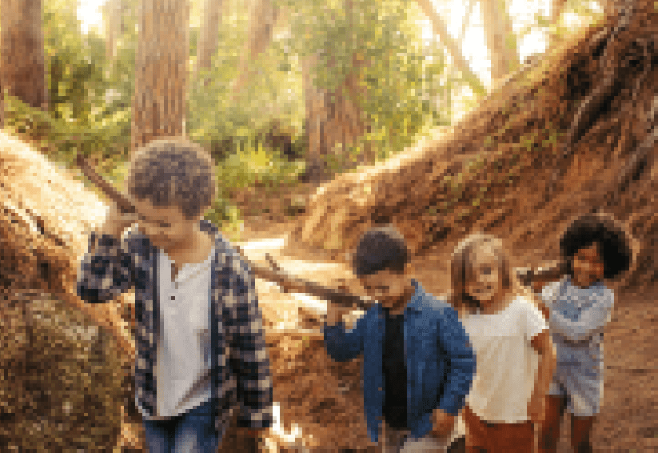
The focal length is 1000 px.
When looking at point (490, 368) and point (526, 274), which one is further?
point (526, 274)

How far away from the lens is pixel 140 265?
168 inches

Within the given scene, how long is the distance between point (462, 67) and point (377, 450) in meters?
16.3

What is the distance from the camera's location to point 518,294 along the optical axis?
19.7 feet

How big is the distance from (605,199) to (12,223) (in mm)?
7307

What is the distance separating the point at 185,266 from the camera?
4.26m

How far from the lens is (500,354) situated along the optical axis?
5.20 m

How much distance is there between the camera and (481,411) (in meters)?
5.23

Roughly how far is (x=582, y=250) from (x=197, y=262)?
286cm

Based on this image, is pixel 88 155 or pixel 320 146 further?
pixel 320 146

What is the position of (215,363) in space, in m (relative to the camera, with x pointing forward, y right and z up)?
(4.23, -0.48, -0.58)

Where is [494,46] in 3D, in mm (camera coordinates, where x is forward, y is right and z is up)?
(22092, 3627, 3923)

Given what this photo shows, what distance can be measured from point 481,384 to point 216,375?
165 cm

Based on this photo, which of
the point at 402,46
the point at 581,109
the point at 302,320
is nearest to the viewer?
the point at 302,320

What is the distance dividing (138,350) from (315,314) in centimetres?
497

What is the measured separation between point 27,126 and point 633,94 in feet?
24.0

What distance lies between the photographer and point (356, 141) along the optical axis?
18854 mm

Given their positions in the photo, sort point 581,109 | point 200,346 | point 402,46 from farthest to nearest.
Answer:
1. point 402,46
2. point 581,109
3. point 200,346

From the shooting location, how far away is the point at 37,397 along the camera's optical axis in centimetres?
525

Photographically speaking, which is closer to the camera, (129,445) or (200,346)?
(200,346)

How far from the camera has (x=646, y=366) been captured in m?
8.91

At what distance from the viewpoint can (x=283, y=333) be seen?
338 inches

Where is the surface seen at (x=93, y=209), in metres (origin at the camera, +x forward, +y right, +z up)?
(6.69, -1.53, 0.10)
